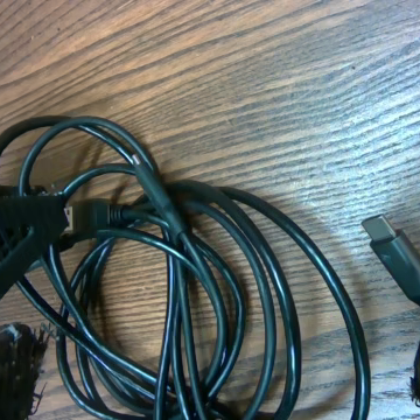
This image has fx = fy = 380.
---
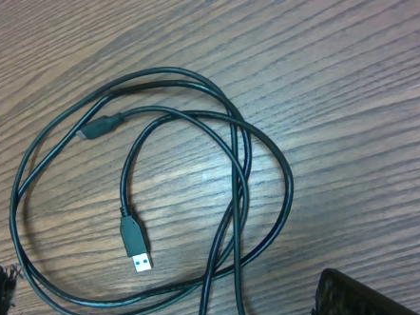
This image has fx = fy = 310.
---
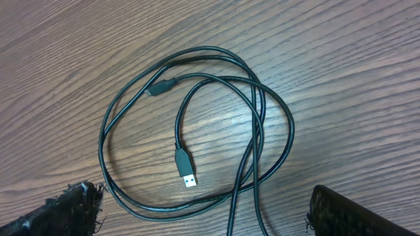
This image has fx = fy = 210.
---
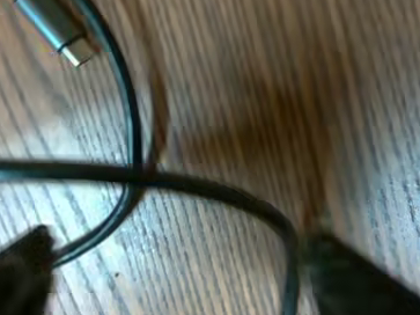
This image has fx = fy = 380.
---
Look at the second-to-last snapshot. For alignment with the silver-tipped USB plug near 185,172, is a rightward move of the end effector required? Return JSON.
{"answer": false}

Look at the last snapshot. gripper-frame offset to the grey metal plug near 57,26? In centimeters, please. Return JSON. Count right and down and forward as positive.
{"right_cm": -4.0, "down_cm": -4.4, "forward_cm": 4.9}

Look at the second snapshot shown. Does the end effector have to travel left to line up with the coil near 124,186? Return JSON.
{"answer": true}

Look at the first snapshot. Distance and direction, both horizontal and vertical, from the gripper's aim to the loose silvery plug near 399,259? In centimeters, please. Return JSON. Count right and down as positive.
{"right_cm": 5.4, "down_cm": -0.5}

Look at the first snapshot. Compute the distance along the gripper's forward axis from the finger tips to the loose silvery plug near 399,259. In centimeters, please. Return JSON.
{"answer_cm": 3.4}

